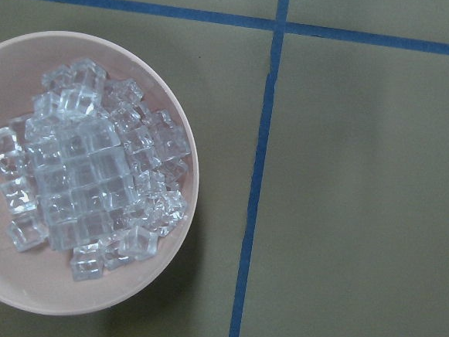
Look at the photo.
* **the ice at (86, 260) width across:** 2.5 centimeters
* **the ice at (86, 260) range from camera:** 30.3 centimeters
